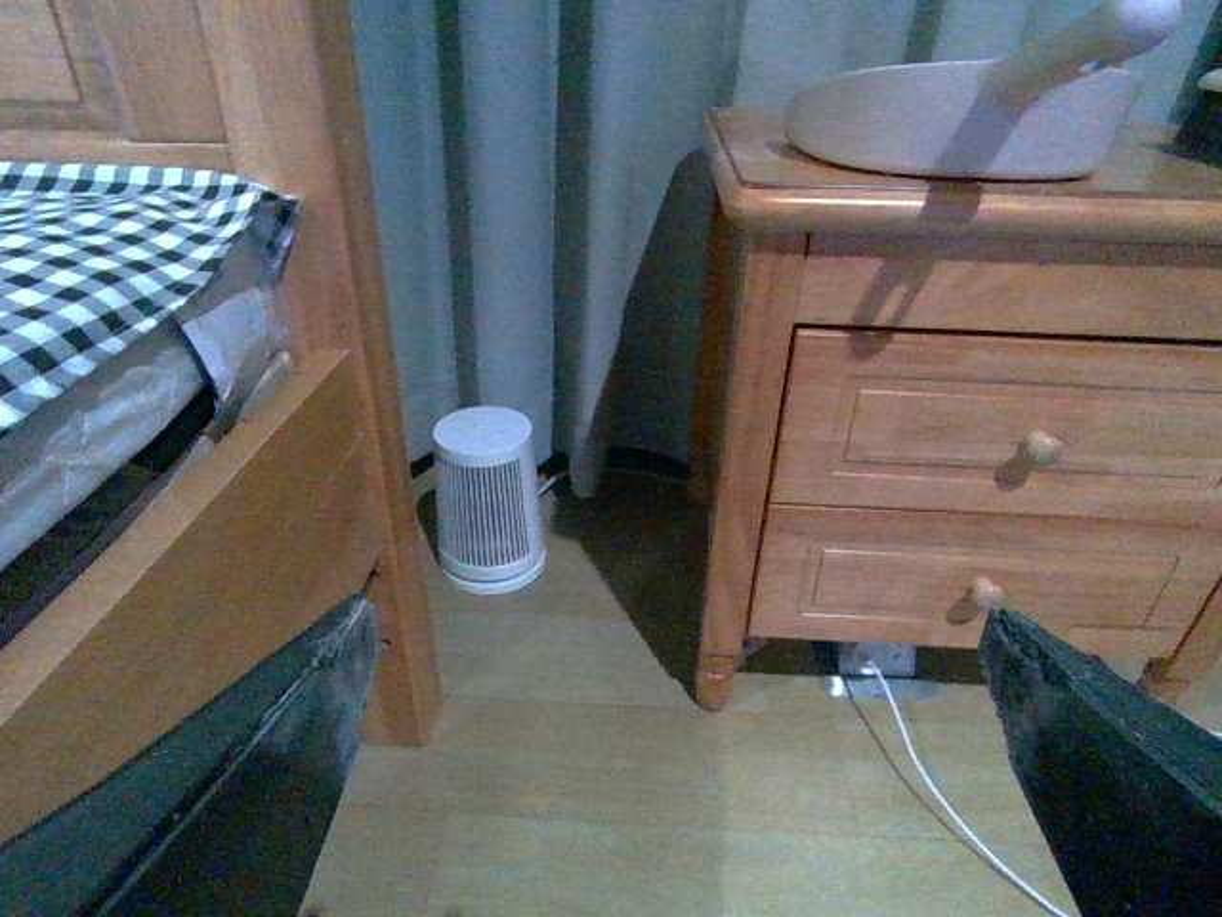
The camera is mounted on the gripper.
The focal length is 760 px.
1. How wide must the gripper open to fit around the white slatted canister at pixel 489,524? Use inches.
I'd put it at 4.4in.
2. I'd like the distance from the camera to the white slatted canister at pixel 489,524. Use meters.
I'd say 0.842m.
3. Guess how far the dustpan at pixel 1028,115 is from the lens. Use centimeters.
Looks like 45.0cm.
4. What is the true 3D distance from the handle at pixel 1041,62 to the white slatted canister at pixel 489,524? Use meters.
I get 0.633m.
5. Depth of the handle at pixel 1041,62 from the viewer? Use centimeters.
It's about 41.4cm away.
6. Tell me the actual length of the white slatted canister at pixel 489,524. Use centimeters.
Best guess, 21.1cm.
